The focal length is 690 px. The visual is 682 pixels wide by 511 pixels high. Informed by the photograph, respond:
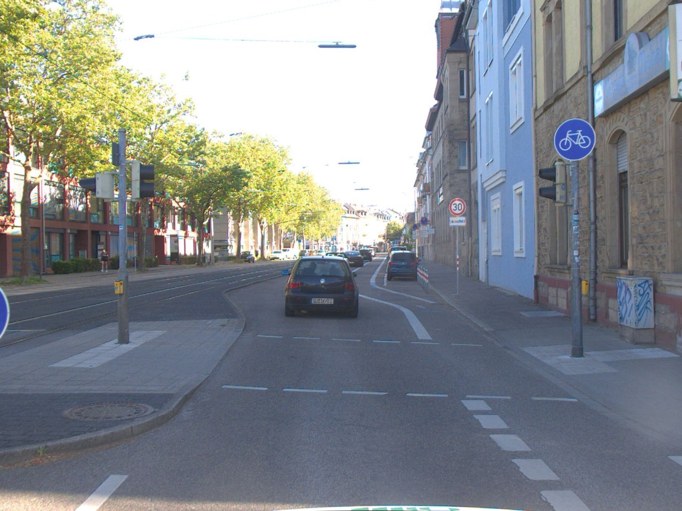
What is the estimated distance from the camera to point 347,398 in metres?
7.40

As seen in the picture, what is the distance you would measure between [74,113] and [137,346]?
27351mm

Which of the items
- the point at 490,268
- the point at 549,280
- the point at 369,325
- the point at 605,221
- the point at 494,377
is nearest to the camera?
the point at 494,377

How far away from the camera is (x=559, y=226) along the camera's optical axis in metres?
16.8

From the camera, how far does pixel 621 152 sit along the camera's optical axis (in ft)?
43.3

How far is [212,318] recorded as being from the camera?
14.6 m

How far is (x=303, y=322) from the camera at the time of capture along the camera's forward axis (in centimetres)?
1496

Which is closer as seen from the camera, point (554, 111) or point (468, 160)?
point (554, 111)

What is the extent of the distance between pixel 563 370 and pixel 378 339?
3879 millimetres

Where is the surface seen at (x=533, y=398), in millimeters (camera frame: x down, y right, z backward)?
(1491, 2103, -7457)

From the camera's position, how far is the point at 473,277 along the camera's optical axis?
34149mm

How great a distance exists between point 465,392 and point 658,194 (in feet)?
17.9

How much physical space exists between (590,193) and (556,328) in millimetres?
2918

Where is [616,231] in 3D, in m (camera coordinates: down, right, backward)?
(-0.46, 5.41, -13.32)

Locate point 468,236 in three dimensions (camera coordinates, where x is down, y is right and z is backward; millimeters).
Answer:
(-964, 6785, -36368)

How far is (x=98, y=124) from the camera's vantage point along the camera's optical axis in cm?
3692

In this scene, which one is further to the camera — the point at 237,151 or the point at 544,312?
the point at 237,151

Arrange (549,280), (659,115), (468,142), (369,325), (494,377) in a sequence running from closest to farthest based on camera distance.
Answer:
(494,377), (659,115), (369,325), (549,280), (468,142)

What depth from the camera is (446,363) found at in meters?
9.81

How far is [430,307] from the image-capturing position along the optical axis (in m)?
19.6

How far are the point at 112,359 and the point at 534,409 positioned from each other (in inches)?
229

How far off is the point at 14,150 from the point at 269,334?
128 ft

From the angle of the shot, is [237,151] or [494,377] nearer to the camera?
[494,377]
